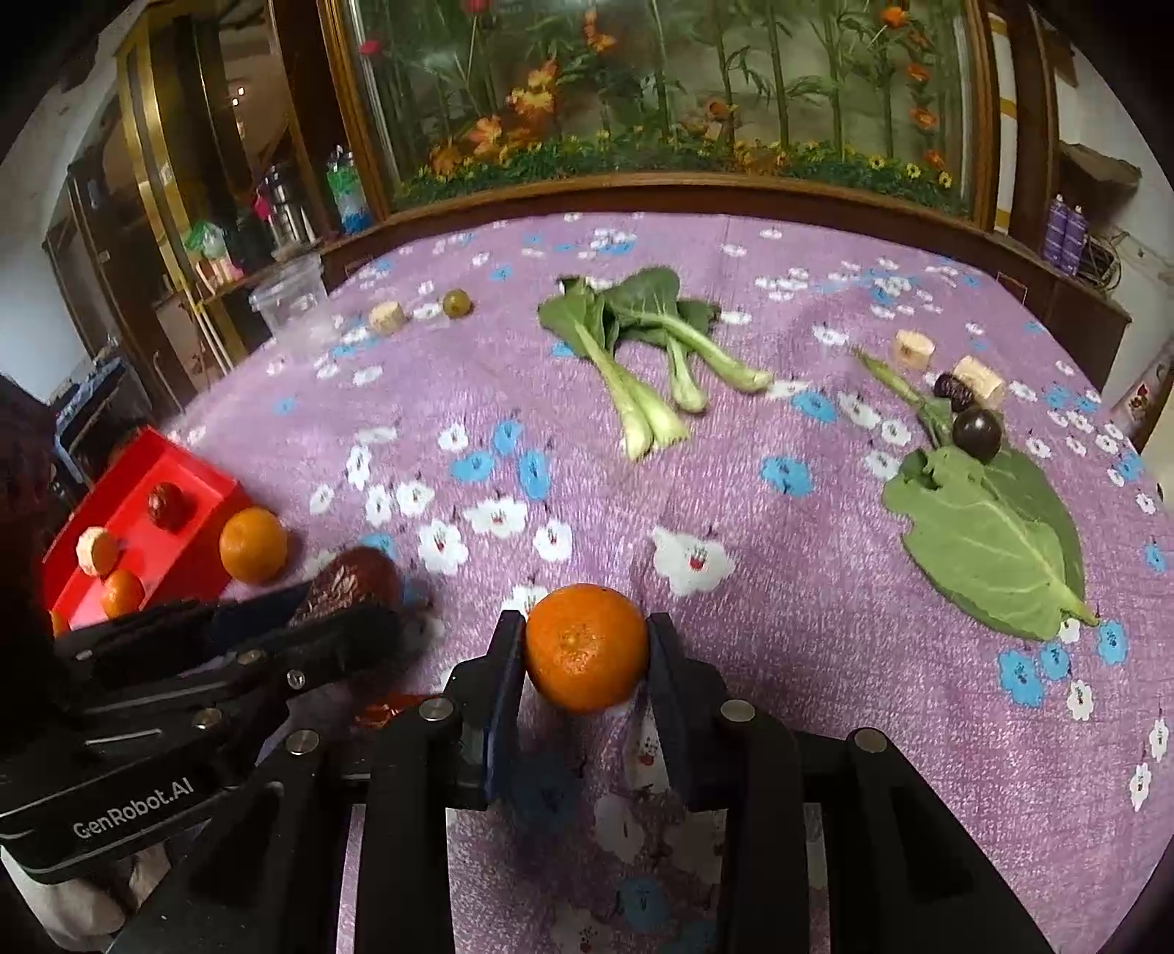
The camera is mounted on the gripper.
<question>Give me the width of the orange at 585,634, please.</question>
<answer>3.0cm.</answer>
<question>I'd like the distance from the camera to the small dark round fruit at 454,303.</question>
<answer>32.5cm.</answer>
